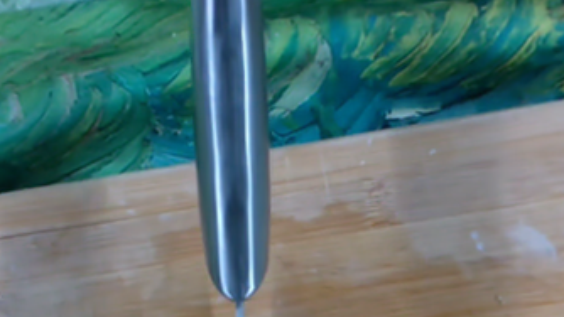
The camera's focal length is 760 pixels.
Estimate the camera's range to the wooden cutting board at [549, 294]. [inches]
~10.9 inches
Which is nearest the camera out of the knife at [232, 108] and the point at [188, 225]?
The knife at [232, 108]
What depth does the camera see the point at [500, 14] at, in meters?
~0.284 meters
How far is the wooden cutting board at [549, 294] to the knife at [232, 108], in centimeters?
~19.5 centimeters
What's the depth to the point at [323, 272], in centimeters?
~27.6 centimeters
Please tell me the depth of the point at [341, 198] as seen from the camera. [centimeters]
~28.0 centimeters
